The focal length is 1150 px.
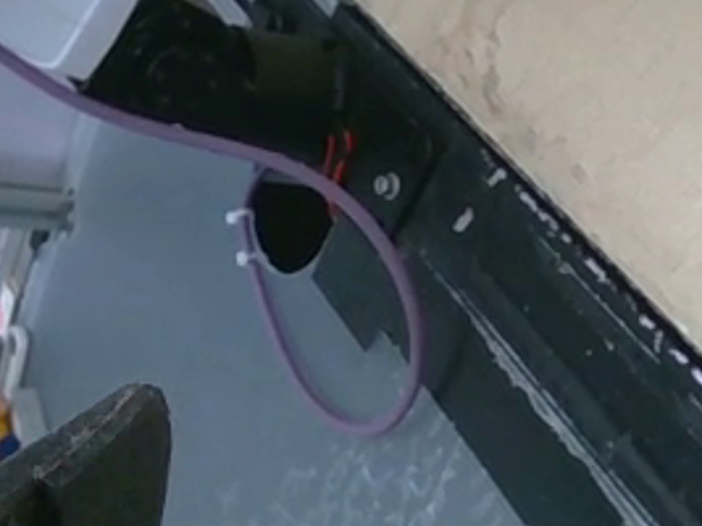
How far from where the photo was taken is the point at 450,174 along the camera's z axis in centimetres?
54.6

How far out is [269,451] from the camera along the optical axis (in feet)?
2.17

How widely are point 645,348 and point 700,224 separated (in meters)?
0.05

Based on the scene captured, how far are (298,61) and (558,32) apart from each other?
0.15 meters

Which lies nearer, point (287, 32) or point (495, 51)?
point (495, 51)

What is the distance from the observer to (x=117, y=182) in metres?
0.85

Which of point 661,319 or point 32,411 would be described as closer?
point 661,319

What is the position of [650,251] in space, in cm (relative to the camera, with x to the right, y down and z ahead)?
(12.1, -0.5, 44.9)

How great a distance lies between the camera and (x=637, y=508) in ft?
1.45

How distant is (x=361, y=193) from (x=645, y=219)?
0.18 meters

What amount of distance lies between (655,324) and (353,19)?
0.858 ft

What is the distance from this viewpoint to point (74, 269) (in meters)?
0.91

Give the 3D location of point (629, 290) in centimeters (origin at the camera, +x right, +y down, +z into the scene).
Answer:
(11.4, 1.1, 45.6)

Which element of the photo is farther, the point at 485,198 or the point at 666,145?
the point at 485,198

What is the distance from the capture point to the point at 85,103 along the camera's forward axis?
531 mm

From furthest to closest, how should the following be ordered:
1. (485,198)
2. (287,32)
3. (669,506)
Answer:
(287,32)
(485,198)
(669,506)

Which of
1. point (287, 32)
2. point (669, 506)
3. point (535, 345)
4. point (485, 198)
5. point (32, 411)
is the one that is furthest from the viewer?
point (32, 411)

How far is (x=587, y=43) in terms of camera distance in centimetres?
48.4

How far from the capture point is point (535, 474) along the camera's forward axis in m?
0.48

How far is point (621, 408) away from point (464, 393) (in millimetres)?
94

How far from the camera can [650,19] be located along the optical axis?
45.4 centimetres

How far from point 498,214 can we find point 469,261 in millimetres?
28

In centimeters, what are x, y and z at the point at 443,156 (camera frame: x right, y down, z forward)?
(4.6, -5.1, 55.1)
